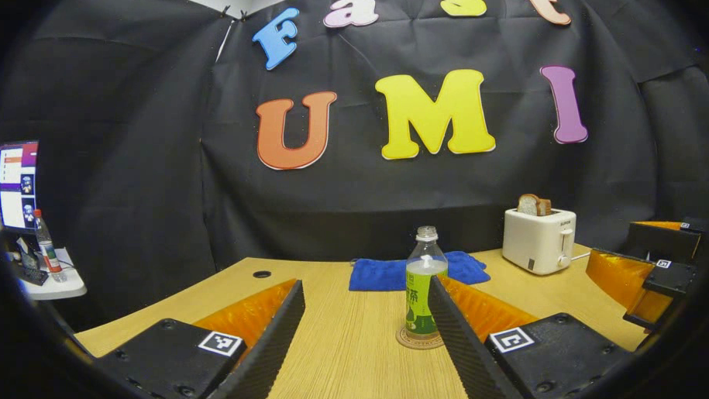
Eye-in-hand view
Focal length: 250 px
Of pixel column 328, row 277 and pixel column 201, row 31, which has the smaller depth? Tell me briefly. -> Closer: pixel column 328, row 277
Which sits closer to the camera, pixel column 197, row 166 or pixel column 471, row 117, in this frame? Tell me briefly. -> Should be pixel column 471, row 117.
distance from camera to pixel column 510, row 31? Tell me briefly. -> I'd say 0.563 meters.
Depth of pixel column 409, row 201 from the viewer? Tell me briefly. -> That's 0.668 meters.
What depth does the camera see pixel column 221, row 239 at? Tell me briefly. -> Roughly 0.787 meters from the viewpoint.
